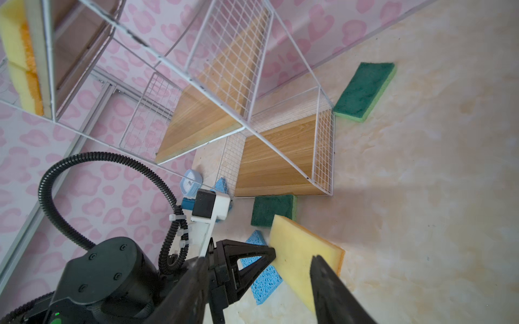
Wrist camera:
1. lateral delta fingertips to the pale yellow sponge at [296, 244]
0.051 metres to the right
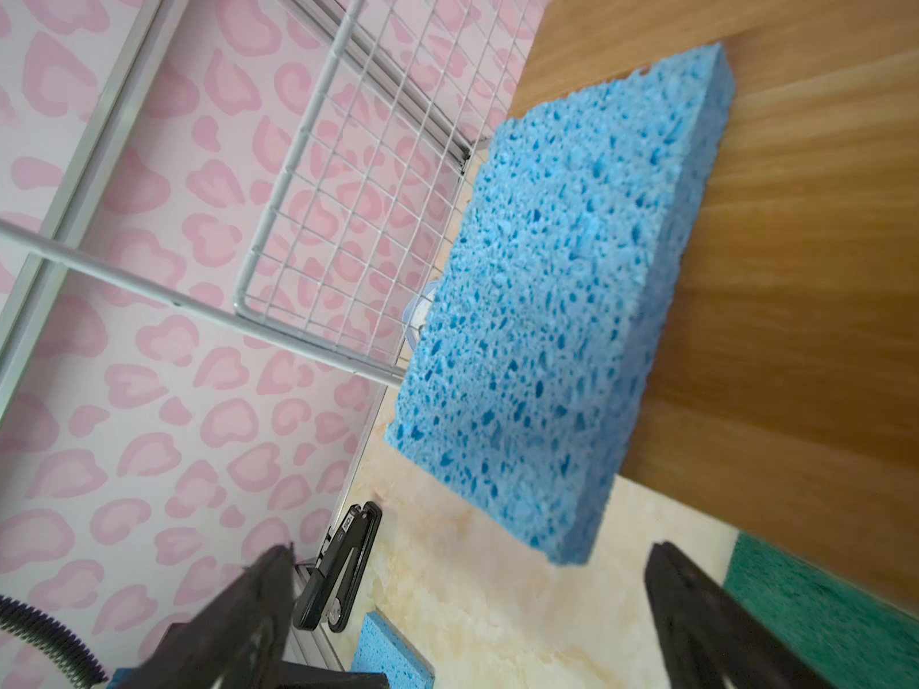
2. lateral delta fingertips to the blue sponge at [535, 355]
0.017 metres to the right
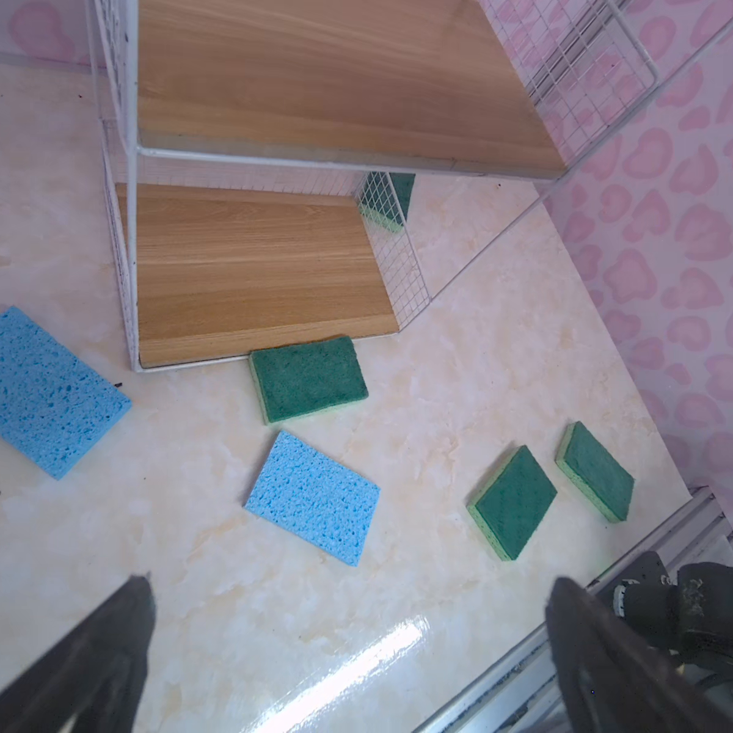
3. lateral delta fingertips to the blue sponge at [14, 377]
0.262 metres to the left
